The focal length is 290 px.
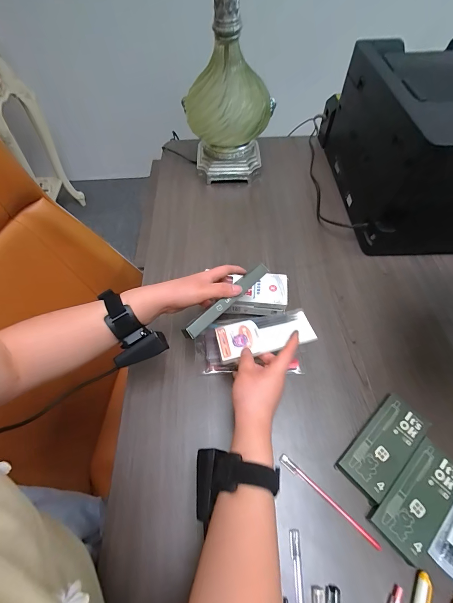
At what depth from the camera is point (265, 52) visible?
0.879 m

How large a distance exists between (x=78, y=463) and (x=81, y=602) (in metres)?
0.543

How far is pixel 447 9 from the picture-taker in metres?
0.997

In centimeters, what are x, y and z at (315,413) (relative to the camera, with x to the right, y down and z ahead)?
(14.1, 17.9, 45.8)

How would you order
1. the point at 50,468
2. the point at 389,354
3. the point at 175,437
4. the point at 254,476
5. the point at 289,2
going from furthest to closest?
the point at 289,2, the point at 50,468, the point at 389,354, the point at 175,437, the point at 254,476

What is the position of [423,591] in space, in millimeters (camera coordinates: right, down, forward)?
(234, 345, 341)

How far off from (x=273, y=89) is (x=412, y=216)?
2.713ft

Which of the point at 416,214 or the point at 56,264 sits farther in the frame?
the point at 56,264

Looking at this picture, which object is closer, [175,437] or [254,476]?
[254,476]

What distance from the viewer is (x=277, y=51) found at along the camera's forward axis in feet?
2.947

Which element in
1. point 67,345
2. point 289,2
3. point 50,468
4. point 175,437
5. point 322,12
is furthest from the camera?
point 322,12

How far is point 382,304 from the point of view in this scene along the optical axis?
56.6cm

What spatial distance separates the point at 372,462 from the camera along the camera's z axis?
404mm

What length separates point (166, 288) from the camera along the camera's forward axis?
384 millimetres

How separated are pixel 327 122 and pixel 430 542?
3.113 feet

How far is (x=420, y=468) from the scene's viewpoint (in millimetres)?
401

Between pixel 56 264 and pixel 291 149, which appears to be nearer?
pixel 56 264

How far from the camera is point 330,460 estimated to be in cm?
42.2

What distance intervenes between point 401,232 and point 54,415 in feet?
2.649

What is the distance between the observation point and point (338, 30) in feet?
3.012

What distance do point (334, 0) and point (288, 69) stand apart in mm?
212

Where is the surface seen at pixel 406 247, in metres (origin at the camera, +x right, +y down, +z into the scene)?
(0.380, -0.115, 0.605)

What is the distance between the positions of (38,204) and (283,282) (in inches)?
18.66
